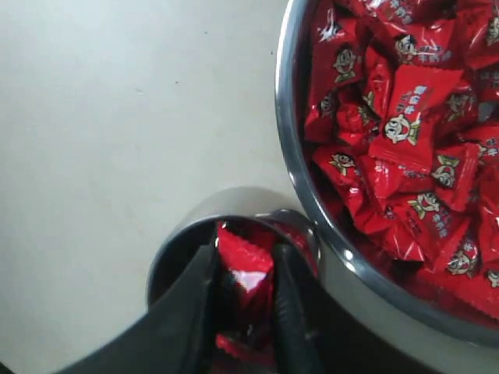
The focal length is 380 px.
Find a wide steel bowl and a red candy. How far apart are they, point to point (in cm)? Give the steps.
Wide steel bowl: pixel (460, 322), depth ≈ 16.9 cm
Red candy: pixel (404, 143), depth ≈ 16.7 cm
Offset in the image plane ≈ 8.2 cm
Depth offset = 16.9 - 16.7 = 0.2 cm
Straight-line distance = √(offset in the image plane² + depth offset²) = √(8.2² + 0.2²) = 8.2 cm
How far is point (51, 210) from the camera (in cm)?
24.1
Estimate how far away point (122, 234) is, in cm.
23.5
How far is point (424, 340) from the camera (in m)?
0.211
